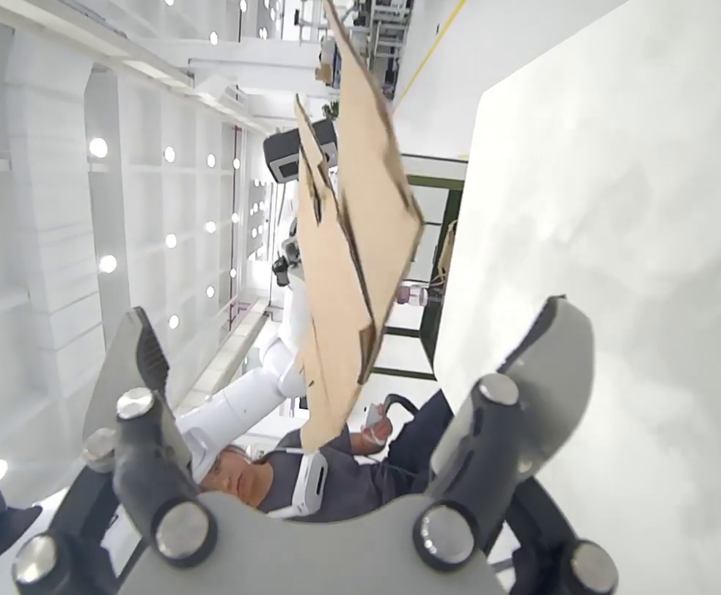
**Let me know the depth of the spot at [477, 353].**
23.7 inches.

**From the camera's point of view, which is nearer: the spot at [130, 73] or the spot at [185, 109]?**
The spot at [130, 73].

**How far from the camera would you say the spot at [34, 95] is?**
128.1 inches.

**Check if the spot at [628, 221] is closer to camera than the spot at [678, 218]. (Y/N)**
N.

